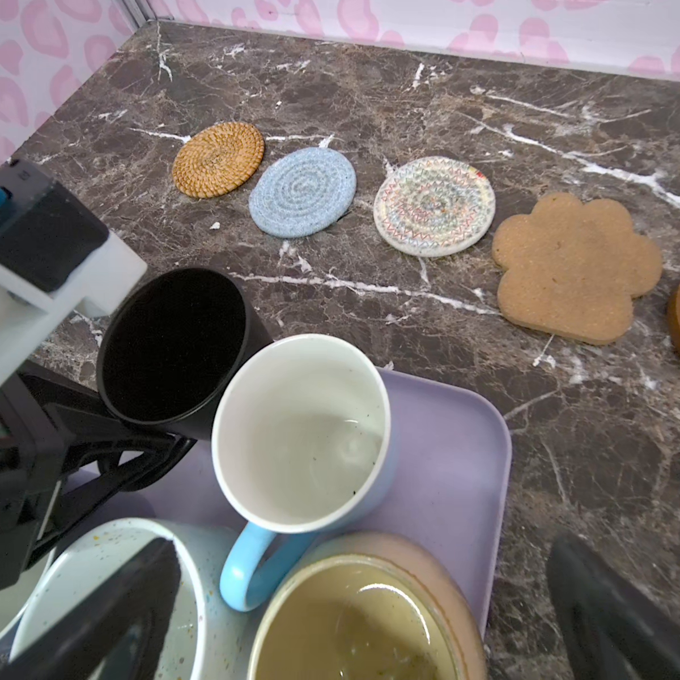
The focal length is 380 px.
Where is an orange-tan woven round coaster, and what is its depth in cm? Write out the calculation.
Position in the image: (217, 161)
Endpoints: (175, 184), (261, 136)
Size in the image = sqrt((261 - 175)**2 + (184 - 136)**2) = 98 px
Real size ~ 10.6 cm
Depth = focal length * real size / size in the image = 380 * 10.6 / 98 = 41.1 cm
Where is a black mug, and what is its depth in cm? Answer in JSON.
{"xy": [187, 331], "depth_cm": 24.5}
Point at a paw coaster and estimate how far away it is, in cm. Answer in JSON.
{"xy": [576, 260], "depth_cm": 28.9}
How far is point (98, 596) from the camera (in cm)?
7.3
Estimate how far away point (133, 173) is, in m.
0.446
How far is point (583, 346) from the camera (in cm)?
26.8
